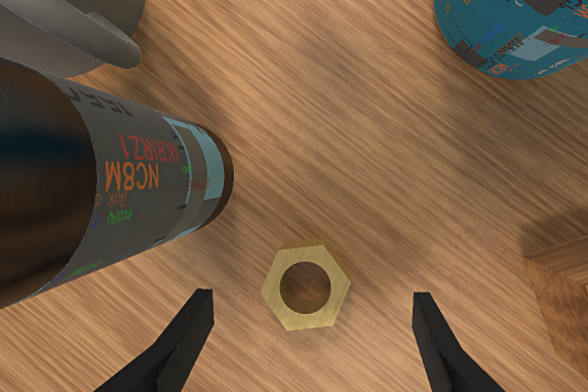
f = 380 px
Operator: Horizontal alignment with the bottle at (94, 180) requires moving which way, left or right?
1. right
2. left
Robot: 2. left
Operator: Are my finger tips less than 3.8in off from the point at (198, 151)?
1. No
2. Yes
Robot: 2. Yes
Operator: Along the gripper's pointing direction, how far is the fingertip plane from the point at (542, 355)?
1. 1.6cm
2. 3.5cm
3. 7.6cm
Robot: 2. 3.5cm
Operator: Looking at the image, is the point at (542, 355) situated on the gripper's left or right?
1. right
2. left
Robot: 1. right
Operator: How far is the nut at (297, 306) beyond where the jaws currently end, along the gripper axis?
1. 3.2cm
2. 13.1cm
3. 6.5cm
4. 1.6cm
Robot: 1. 3.2cm
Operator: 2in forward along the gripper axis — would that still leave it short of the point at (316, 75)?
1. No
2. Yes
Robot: 2. Yes
